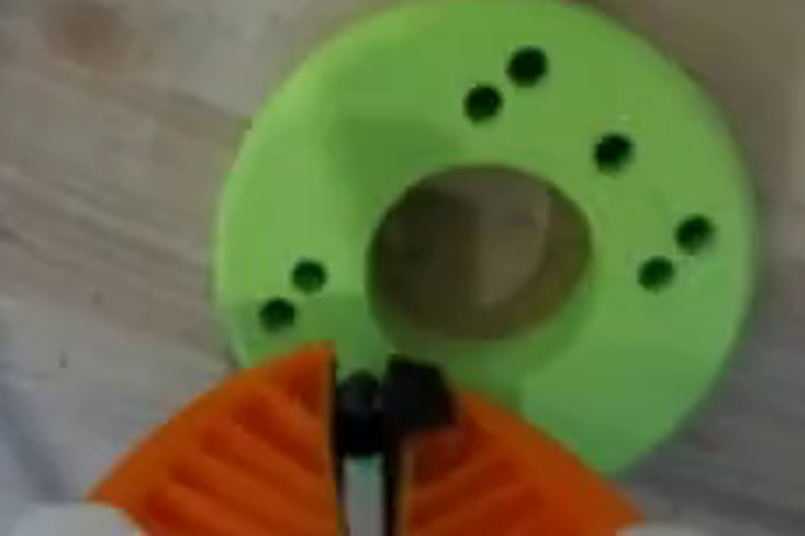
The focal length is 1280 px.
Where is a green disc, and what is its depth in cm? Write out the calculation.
Position in the image: (481, 78)
Opposite edges: (251, 134), (750, 286)
Apparent span = √((750 − 251)² + (286 − 134)²) = 522 px
True span ≈ 8.4 cm
Distance from the camera = focal length × true span / apparent span = 1280 × 8.4 / 522 = 20.6 cm
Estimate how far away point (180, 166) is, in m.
0.23
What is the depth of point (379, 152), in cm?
20.7
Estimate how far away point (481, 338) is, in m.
0.22
